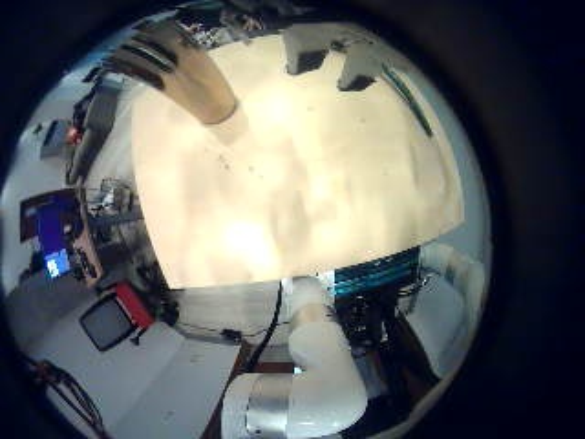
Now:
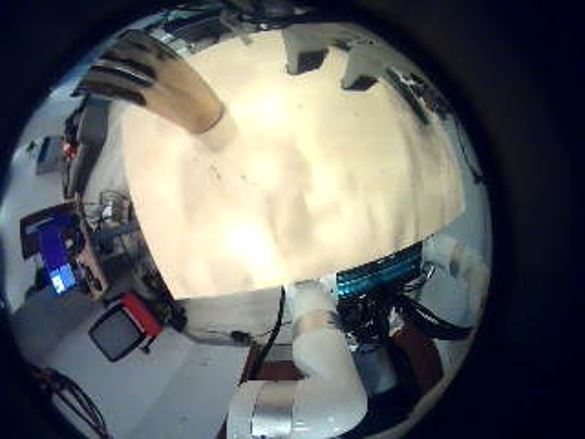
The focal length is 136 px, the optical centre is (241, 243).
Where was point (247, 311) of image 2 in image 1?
[240, 310]
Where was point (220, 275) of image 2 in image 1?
[219, 265]
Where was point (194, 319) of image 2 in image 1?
[186, 314]
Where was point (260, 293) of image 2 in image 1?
[254, 293]
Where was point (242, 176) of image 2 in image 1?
[249, 169]
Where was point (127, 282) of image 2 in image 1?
[121, 272]
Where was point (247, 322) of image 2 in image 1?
[239, 321]
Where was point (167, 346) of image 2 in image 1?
[157, 339]
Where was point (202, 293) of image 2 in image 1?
[199, 283]
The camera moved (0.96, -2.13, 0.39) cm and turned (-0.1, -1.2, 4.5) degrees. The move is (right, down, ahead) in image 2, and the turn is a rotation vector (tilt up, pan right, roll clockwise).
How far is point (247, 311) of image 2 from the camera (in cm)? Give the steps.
Same point in image 1: (240, 310)
Lens distortion: small
With the camera's turn undone = (240, 310) rotated by (0.1, 1.2, -4.5) degrees = (248, 309)
Disparity in y = 309 - 311 = -2 px, too small to triangulate
Depth ≈ 123.5 cm
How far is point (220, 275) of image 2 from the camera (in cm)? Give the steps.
Same point in image 1: (219, 265)
Lens distortion: small
With the camera's turn undone = (219, 265) rotated by (0.1, 1.2, -4.5) degrees = (224, 266)
Disparity in y = 266 - 275 = -9 px, too small to triangulate
Depth ≈ 33.7 cm
